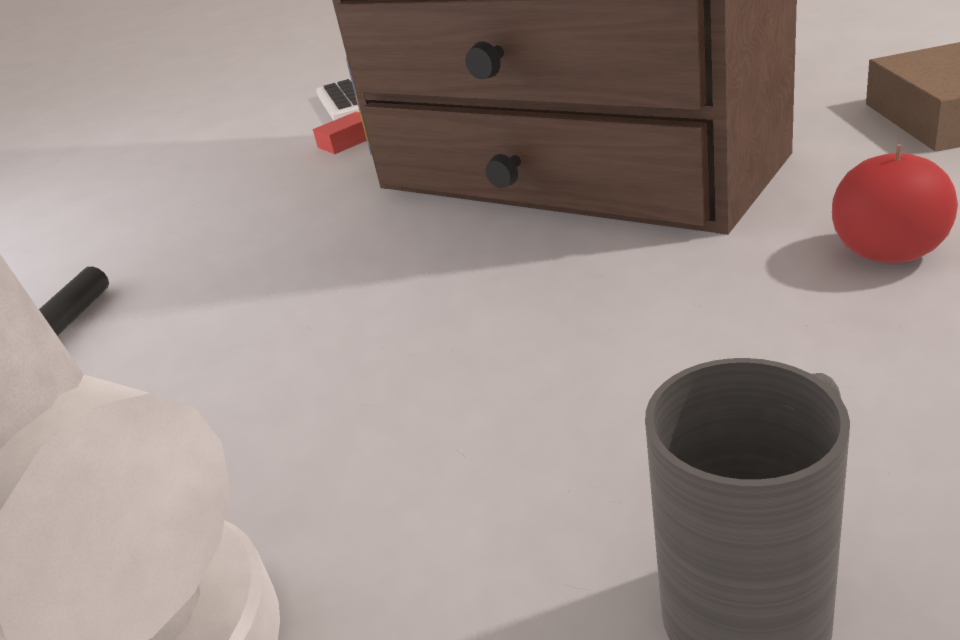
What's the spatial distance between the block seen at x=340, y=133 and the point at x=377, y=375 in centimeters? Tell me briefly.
Looks like 44.6 cm.

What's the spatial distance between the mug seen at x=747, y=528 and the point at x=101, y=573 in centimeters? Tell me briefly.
Looks like 22.9 cm.

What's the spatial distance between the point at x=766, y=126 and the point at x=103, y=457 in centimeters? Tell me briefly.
Looks like 54.9 cm.

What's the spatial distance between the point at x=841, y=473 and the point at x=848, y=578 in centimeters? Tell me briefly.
Looks like 10.6 cm.

